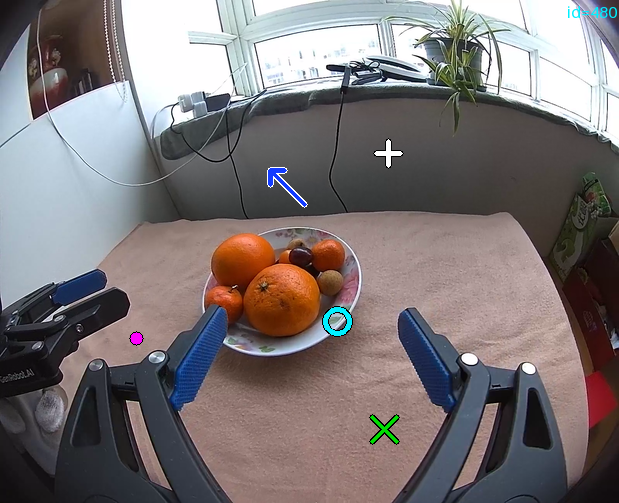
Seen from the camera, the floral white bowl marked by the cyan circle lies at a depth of 20.2 centimeters.
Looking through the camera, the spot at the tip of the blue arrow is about 50.2 centimeters away.
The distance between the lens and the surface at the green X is 13.8 centimeters.
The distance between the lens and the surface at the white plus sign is 43.2 centimeters.
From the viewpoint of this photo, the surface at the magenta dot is 24.2 centimeters away.
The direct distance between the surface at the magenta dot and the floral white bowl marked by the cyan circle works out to 27.3 centimeters.
